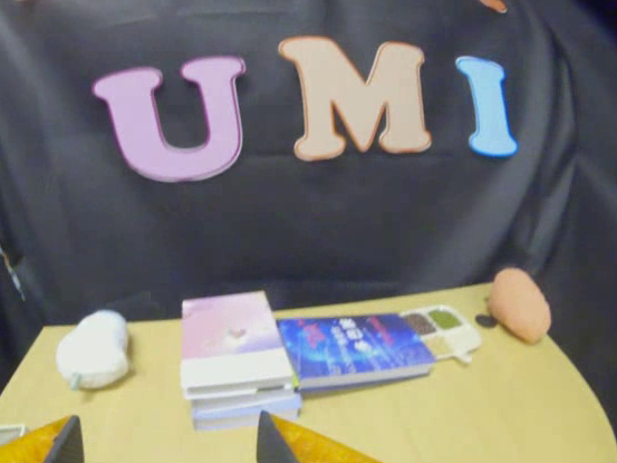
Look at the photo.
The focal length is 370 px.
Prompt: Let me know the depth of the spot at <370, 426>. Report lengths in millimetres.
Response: 486

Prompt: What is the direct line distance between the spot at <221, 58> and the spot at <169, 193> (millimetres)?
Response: 376

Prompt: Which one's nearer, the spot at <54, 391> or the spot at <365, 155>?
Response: spot at <54, 391>

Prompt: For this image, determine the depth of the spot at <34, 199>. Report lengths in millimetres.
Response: 689

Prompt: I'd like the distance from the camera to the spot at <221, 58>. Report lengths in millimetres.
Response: 705

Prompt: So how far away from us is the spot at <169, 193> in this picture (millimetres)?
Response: 781

